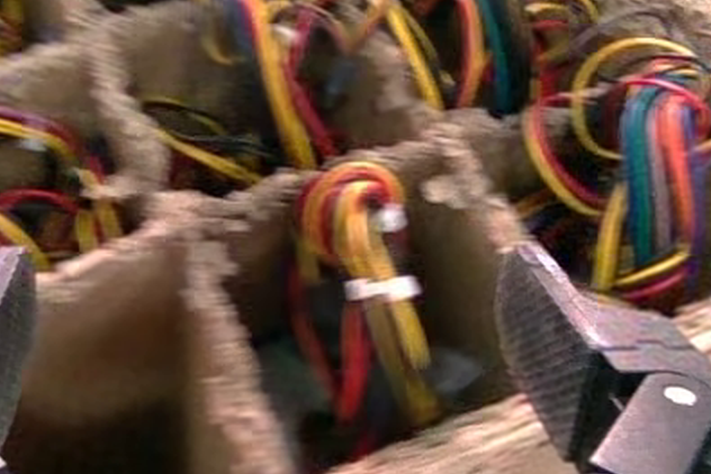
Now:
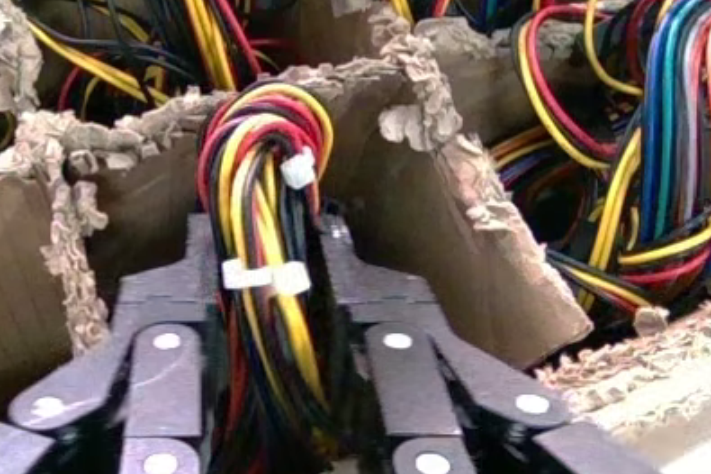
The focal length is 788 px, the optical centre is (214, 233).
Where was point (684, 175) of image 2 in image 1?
[659, 216]
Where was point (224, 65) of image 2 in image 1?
[306, 151]
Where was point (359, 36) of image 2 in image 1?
[401, 125]
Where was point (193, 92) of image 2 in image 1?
[282, 172]
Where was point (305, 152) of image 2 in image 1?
[391, 207]
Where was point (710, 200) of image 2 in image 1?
[680, 234]
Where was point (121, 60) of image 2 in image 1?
[222, 151]
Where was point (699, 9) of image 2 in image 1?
[655, 94]
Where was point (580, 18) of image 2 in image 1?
[567, 104]
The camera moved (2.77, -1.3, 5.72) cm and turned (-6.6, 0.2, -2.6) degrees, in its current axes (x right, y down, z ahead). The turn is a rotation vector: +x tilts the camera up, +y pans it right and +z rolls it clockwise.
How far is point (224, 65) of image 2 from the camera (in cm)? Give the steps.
In image 1: (306, 151)
Lens distortion: small
Without the rotation = (306, 151) rotated by (6.6, -0.2, 2.6) degrees = (311, 62)
Parallax in x = 311 - 224 = 87 px
Pixels from centre = 311 - 214 = 97 px
Depth = (focal length · move right - pixels from centre · move ahead) / parallax = (788 · 2.77 - 97 · 5.72) / 87 = (2182.76 - 554.84) / 87 = 1627.92 / 87 = 18.7 cm
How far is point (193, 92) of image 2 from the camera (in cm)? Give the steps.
In image 1: (282, 172)
Lens distortion: small
Without the rotation = (282, 172) rotated by (6.6, -0.2, 2.6) degrees = (285, 83)
Parallax in x = 285 - 193 = 92 px
Pixels from centre = 285 - 214 = 71 px
Depth = (focal length · move right - pixels from centre · move ahead) / parallax = (788 · 2.77 - 71 · 5.72) / 92 = (2182.76 - 406.12) / 92 = 1776.64 / 92 = 19.3 cm
